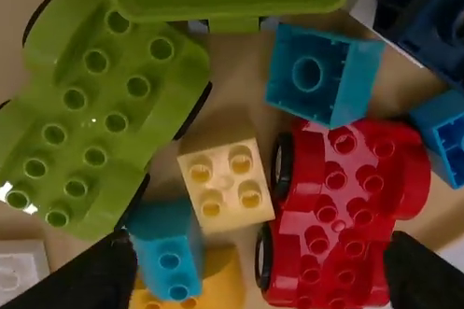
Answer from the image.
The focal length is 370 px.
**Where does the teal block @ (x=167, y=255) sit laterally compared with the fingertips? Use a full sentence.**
To be in line with the teal block @ (x=167, y=255), the fingertips should slide 3.7 cm to the left.

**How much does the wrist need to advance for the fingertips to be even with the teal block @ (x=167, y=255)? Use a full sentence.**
Ignoring sideways offset, the teal block @ (x=167, y=255) is ahead of the fingertips along the gripper's pointing direction by 3.9 cm.

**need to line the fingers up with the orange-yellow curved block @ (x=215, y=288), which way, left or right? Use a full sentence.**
Compared with the jaws, the orange-yellow curved block @ (x=215, y=288) is off to the left.

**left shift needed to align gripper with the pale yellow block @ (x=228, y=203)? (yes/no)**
Yes.

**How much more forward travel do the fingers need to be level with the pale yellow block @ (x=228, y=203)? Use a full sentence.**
The gripper's remaining advance to be level with the pale yellow block @ (x=228, y=203) is 5.1 cm.

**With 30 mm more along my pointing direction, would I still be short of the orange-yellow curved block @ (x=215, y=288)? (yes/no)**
Yes.

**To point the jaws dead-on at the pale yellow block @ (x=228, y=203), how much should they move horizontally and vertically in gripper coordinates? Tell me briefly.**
It's 1.2 cm to the left and 2.6 cm down.

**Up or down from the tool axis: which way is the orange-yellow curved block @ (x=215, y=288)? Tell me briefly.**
You'd move down.

